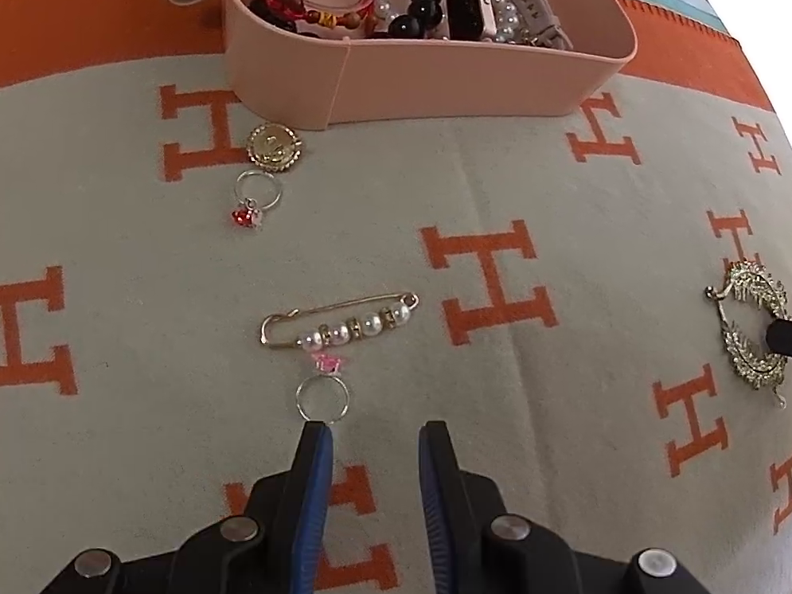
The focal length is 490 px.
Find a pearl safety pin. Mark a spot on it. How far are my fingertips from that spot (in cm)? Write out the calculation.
Where the fingertips would meet: pixel (377, 429), depth ~ 13.1 cm
Pearl safety pin: pixel (370, 324), depth ~ 16.2 cm
Forward = object depth - fingertip depth = 16.2 - 13.1 = 3.1 cm
Right of the fingertips ~ -0.2 cm
Down from the fingertips ~ -2.7 cm
Total distance = sqrt(forward**2 + right**2 + down**2) = sqrt(3.1**2 + (-0.2)**2 + (-2.7)**2) = 4.1 cm
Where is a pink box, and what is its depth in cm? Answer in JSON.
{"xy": [303, 84], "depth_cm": 15.1}
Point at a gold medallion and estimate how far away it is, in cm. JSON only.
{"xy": [272, 145], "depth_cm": 16.7}
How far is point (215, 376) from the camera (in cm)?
14.8
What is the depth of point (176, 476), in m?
0.137
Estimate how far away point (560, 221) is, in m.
0.195
